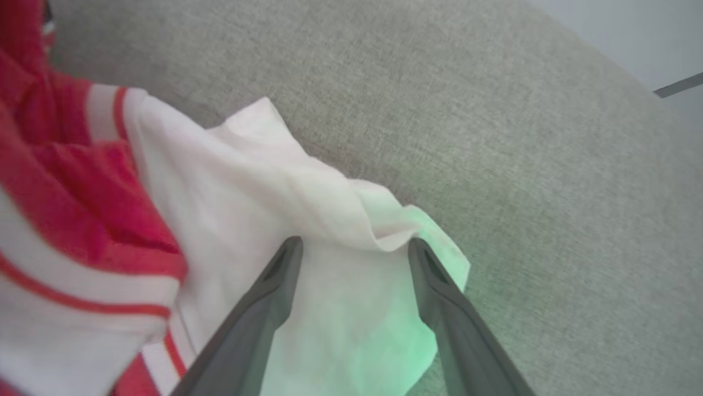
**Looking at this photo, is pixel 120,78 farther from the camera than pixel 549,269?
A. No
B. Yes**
A

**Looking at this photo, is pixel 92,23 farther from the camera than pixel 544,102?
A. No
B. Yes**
A

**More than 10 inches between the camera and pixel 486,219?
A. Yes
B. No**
B

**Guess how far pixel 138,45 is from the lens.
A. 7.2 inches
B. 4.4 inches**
B

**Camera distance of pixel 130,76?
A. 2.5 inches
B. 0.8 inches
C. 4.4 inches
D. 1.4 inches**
C

